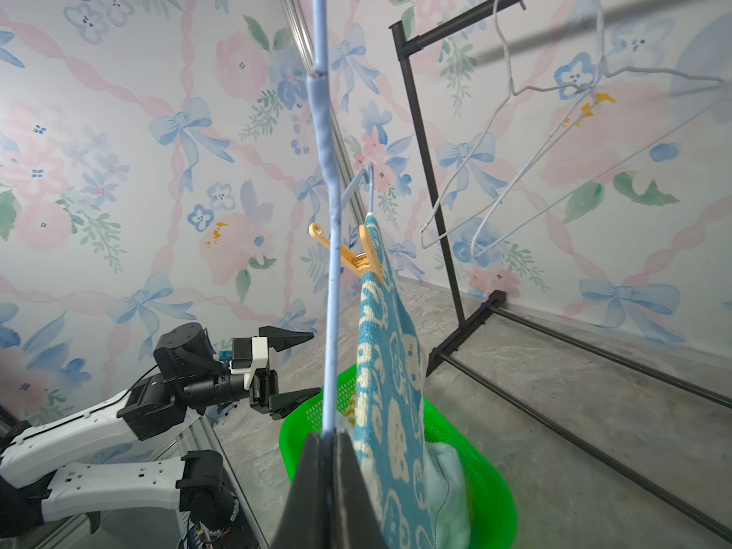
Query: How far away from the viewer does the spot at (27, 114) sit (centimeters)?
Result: 50.4 centimeters
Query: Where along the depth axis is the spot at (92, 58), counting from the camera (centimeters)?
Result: 55.4 centimeters
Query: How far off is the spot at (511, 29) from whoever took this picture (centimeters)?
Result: 55.5 centimeters
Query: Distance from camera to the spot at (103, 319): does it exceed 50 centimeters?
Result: yep
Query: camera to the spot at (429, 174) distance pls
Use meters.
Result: 0.606 meters
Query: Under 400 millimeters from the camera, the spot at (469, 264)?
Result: nope
